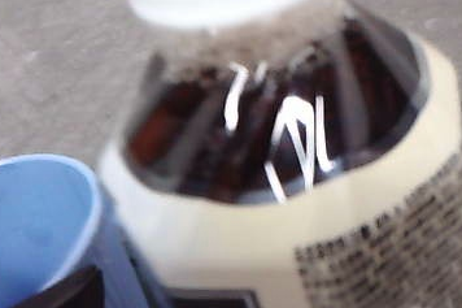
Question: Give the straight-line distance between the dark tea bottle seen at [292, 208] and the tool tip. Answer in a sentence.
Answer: Measured at the fingertips, my distance to the dark tea bottle seen at [292, 208] is 46 millimeters.

